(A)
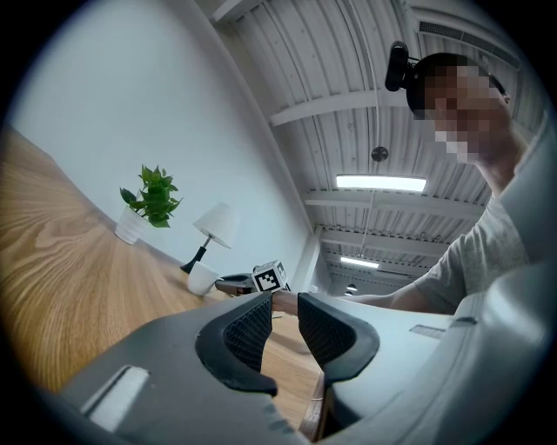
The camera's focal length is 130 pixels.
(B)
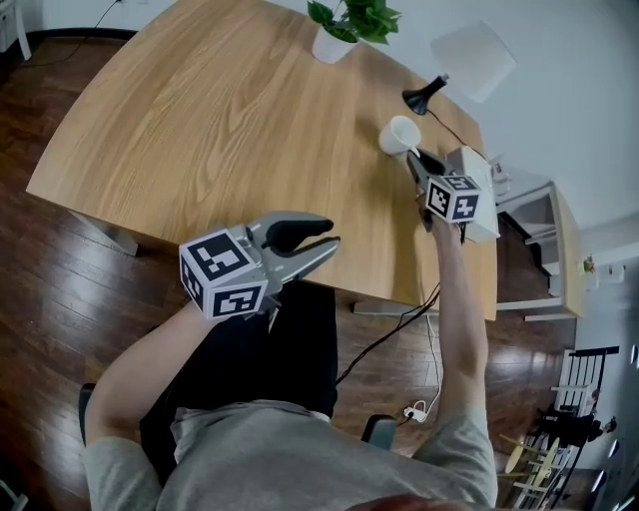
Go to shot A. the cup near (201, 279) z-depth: 31.3cm
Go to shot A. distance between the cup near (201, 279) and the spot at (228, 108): 170.9cm
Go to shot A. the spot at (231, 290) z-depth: 32.1cm
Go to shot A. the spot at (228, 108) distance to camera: 114.3cm
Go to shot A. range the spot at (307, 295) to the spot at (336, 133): 221.3cm
